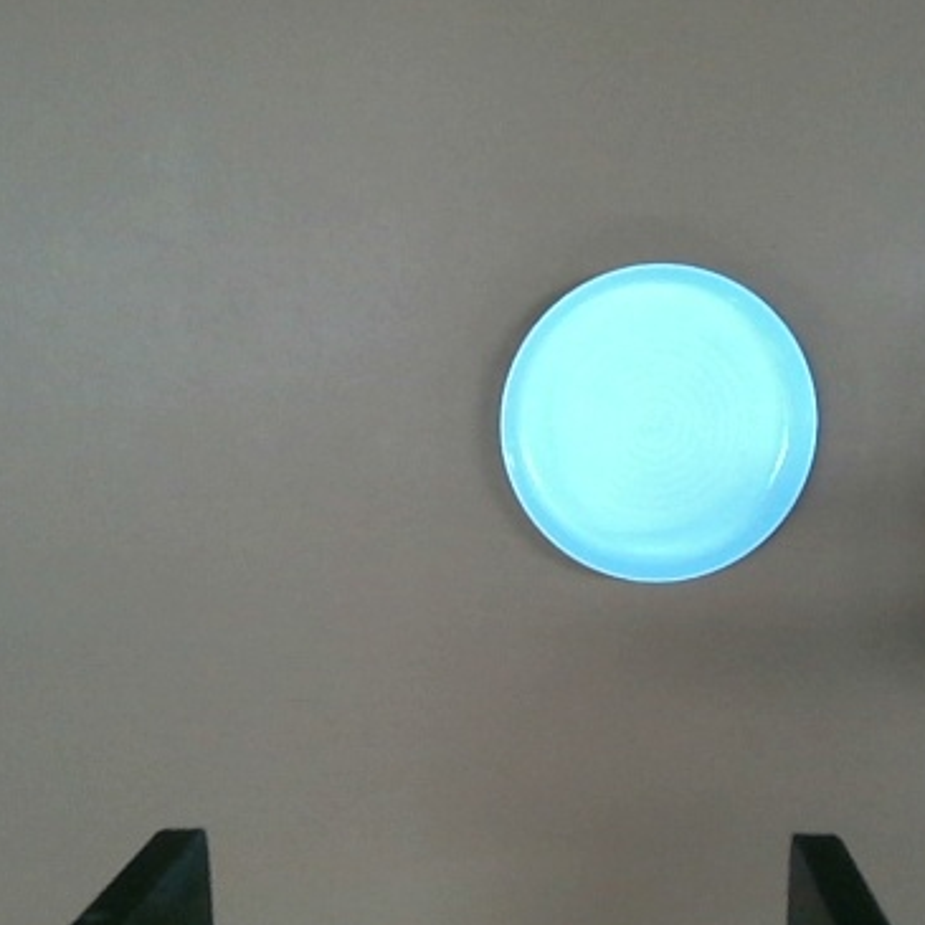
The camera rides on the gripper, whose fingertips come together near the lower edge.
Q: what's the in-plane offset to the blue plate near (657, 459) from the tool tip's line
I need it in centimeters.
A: Right: 6.8 centimeters and up: 5.9 centimeters
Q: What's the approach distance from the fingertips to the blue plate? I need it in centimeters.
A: About 43.5 centimeters
